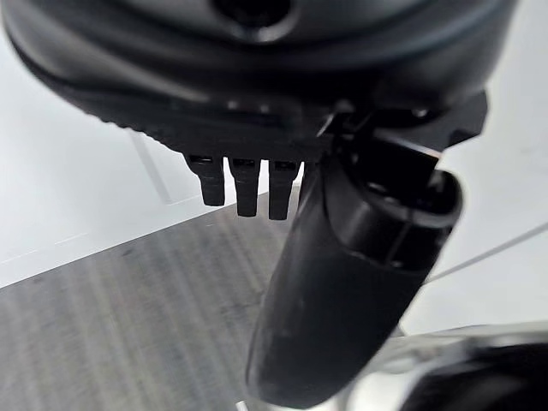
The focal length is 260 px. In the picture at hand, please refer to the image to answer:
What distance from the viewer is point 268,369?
0.09 meters

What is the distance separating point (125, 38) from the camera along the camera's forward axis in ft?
0.15

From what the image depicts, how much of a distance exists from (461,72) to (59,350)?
0.75 metres

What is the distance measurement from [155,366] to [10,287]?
1.248ft

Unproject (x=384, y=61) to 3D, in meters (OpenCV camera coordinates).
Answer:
(0.021, -0.033, 0.054)

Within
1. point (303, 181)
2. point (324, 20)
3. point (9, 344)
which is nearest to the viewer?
point (324, 20)

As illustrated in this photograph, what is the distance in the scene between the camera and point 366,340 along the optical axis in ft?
0.24

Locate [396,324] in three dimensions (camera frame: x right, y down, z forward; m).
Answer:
(0.029, 0.028, 0.068)

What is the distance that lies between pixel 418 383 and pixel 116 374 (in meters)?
0.64

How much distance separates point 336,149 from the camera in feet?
0.20

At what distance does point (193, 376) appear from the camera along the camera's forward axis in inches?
21.20

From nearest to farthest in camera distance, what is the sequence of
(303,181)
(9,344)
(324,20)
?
(324,20), (303,181), (9,344)

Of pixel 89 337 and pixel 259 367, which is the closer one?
pixel 259 367

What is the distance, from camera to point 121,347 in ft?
1.78

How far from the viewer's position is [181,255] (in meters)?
0.67

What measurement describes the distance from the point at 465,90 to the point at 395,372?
92mm

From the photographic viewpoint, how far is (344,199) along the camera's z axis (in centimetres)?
5.5

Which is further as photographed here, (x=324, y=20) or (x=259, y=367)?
(x=259, y=367)

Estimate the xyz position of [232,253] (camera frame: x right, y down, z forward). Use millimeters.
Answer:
(-145, 97, 690)

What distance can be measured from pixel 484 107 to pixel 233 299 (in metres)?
0.63

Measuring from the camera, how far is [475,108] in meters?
0.07

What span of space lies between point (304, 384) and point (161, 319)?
60.1 centimetres

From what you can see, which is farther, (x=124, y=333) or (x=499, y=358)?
(x=124, y=333)
